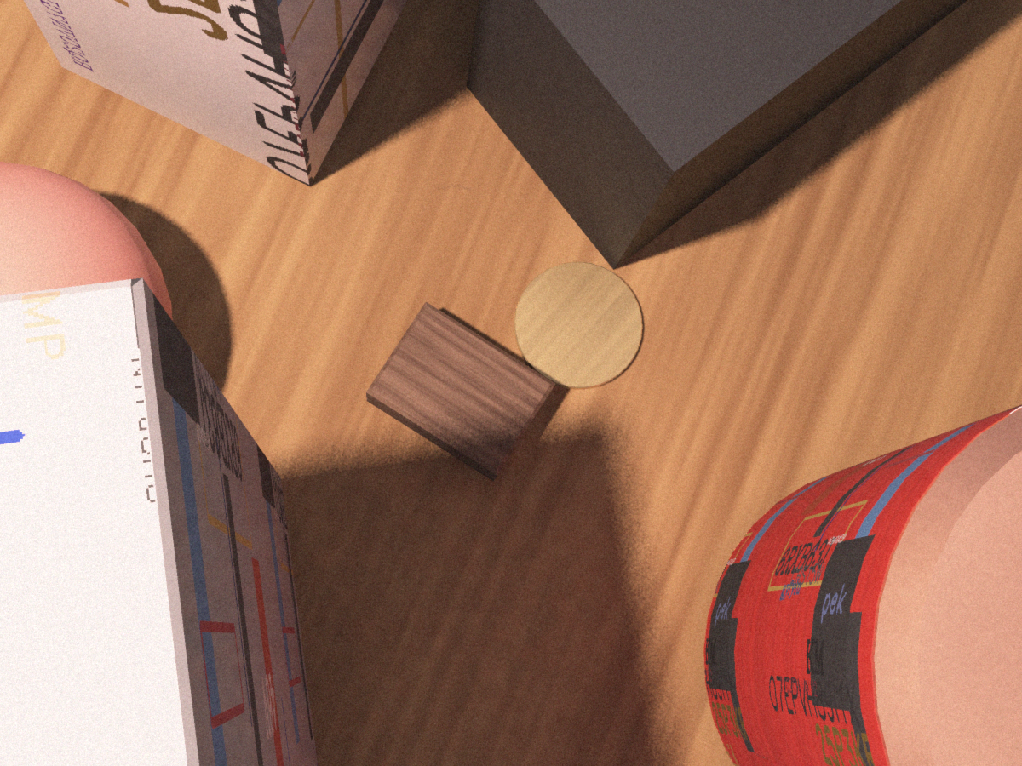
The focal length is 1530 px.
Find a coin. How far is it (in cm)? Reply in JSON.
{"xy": [577, 325], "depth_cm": 29.5}
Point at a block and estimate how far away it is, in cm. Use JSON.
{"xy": [459, 391], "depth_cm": 28.1}
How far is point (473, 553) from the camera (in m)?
0.288
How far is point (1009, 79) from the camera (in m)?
0.313
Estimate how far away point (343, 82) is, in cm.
28.1
